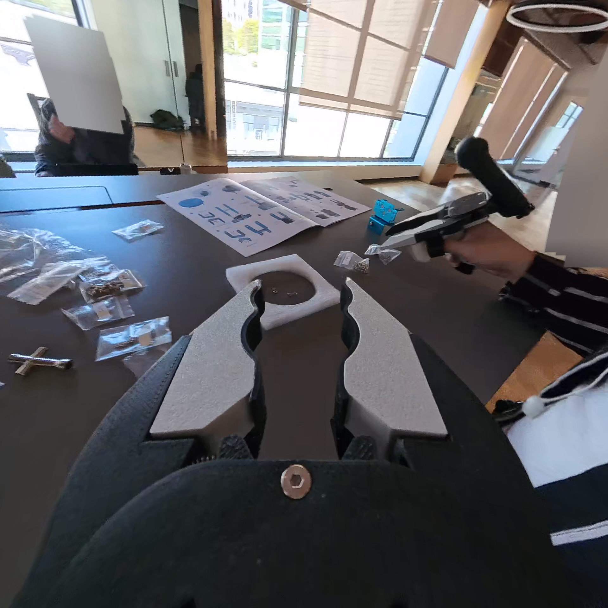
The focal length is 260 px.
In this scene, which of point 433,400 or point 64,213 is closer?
point 433,400

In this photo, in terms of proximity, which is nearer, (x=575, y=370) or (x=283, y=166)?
(x=575, y=370)

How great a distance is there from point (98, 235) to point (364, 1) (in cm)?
497.8

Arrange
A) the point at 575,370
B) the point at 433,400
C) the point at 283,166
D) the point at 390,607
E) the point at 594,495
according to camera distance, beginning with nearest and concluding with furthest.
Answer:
1. the point at 390,607
2. the point at 433,400
3. the point at 594,495
4. the point at 575,370
5. the point at 283,166

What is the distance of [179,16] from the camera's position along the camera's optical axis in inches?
80.48

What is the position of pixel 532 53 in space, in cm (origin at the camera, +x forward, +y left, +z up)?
(489.7, -438.6, 481.2)

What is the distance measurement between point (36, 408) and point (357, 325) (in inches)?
10.04

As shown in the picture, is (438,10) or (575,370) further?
(438,10)

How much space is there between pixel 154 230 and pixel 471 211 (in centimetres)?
47.6

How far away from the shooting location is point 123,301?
29.1 cm

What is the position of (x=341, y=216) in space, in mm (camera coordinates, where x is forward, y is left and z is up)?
(589, -87, 201)

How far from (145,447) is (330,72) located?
490.7 cm

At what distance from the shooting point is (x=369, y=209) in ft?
2.16

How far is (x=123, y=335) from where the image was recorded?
0.836ft

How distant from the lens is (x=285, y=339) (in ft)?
0.94

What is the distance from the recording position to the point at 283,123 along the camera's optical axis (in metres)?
3.70

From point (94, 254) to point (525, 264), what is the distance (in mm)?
593

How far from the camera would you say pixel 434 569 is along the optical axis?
40 mm

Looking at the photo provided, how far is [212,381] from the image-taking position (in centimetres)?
7.6

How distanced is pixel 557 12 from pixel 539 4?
2.67 meters

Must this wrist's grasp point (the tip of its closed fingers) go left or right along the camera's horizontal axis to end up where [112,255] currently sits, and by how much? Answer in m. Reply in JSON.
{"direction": "left", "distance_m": 0.264}

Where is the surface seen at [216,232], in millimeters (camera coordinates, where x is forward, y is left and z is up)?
(447, 154, 126)

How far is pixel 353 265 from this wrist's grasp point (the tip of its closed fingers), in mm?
285

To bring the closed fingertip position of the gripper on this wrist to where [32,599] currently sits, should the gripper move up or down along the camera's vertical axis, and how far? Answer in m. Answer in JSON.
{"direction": "down", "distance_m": 0.061}

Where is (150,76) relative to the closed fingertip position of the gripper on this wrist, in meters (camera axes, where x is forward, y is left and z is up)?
(2.015, 1.303, 1.917)

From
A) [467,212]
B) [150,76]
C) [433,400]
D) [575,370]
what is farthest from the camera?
[150,76]

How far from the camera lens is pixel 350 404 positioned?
0.07 metres
